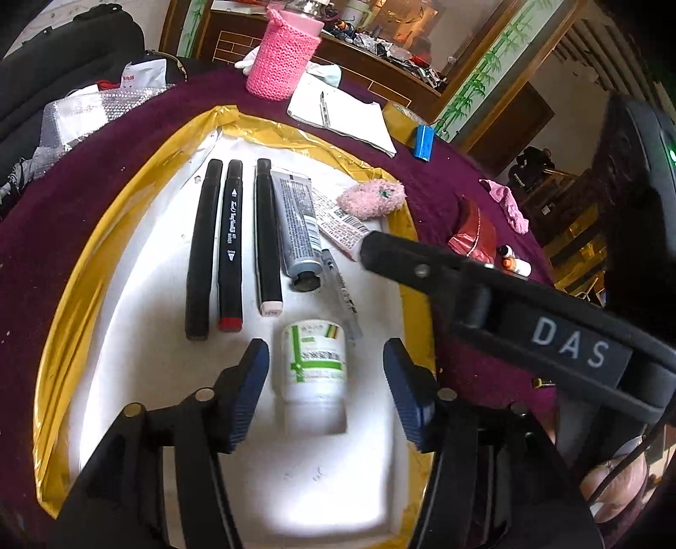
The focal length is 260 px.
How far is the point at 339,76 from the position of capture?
0.428m

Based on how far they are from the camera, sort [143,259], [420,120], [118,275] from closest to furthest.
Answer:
[118,275]
[143,259]
[420,120]

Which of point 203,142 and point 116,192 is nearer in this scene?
point 116,192

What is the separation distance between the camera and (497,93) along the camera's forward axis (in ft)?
2.793

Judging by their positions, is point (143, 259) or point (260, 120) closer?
point (143, 259)

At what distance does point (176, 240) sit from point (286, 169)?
0.118m

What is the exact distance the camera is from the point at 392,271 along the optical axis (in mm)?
100

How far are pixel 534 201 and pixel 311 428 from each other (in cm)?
375.1

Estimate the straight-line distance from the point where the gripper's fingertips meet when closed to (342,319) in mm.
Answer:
41

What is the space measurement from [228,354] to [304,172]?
168 mm

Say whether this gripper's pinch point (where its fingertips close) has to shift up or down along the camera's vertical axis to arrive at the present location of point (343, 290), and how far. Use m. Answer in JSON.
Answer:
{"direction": "up", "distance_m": 0.026}

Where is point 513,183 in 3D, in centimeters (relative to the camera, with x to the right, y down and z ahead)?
(234.2, -117.0, 245.7)

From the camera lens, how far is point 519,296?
4.4 centimetres

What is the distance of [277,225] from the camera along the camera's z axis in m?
0.177

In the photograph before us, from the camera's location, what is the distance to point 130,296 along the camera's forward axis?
11.9cm

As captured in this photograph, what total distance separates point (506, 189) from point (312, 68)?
55.0cm

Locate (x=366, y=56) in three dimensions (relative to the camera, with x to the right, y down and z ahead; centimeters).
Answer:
(17.2, -93.6, 79.8)

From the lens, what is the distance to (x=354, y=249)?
0.630 ft

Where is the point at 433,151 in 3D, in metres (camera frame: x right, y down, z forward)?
(0.241, -0.282, 0.498)

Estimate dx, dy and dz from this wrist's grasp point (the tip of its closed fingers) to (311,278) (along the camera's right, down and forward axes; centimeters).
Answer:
(-0.8, -3.4, 3.2)

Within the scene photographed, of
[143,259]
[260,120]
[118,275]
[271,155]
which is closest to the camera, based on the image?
[118,275]

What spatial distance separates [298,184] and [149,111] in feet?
0.712

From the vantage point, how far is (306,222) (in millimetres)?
177

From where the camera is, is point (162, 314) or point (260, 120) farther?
point (260, 120)

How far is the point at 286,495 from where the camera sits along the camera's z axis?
0.330 ft

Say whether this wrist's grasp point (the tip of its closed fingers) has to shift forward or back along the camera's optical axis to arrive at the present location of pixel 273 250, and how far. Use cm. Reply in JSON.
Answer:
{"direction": "forward", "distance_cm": 3.3}

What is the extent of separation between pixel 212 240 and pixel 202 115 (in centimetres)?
10.9
